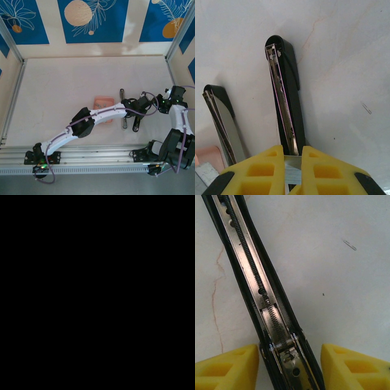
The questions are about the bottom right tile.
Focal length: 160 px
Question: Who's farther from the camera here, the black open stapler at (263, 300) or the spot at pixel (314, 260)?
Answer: the spot at pixel (314, 260)

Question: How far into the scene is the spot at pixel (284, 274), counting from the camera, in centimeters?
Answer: 12.1 centimeters

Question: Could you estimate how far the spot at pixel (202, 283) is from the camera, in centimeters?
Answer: 11.2 centimeters

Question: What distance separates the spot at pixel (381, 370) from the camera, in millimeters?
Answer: 62 millimeters

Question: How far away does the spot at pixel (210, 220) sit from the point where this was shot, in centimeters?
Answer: 12.0 centimeters

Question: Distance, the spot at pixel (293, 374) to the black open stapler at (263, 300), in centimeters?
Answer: 4.2 centimeters

